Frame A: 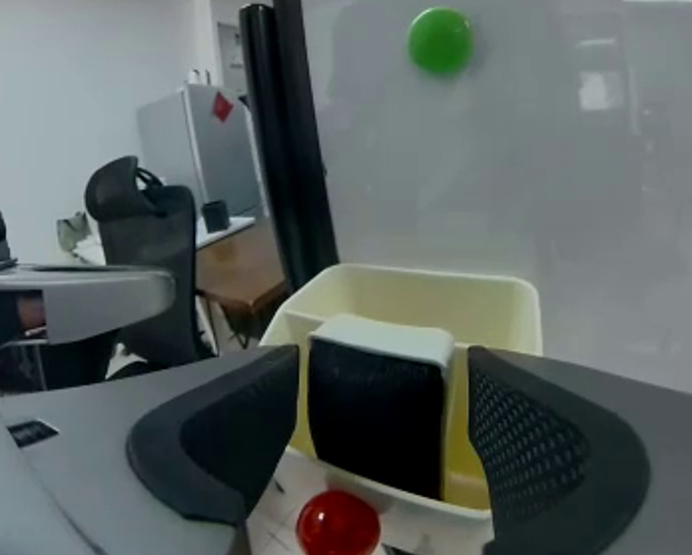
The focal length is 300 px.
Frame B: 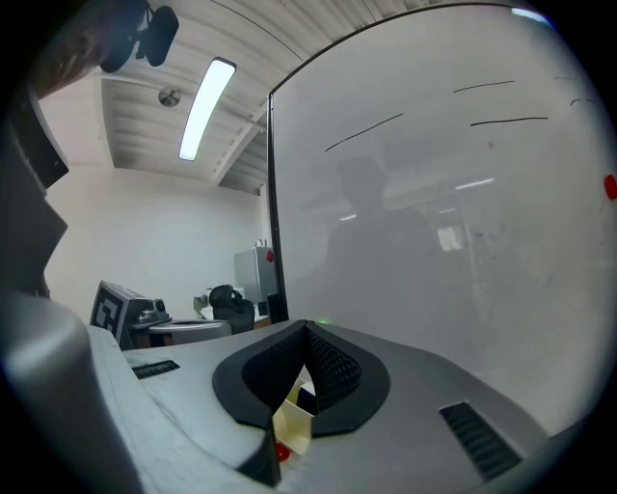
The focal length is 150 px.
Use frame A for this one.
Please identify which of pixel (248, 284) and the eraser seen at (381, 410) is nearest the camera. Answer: eraser seen at (381, 410)
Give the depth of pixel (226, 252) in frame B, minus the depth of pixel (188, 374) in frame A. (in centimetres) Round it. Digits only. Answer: 240
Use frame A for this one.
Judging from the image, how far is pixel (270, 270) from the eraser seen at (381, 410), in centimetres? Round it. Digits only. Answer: 85
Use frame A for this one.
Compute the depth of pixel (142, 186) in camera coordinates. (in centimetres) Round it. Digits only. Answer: 90
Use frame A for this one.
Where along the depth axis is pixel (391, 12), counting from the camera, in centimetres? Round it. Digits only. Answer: 11
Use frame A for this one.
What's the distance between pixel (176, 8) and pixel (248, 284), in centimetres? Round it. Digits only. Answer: 281
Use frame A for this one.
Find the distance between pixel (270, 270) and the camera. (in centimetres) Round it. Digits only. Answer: 91
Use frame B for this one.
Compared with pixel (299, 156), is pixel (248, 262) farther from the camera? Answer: Yep
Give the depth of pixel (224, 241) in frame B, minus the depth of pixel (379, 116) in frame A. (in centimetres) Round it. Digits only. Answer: 234
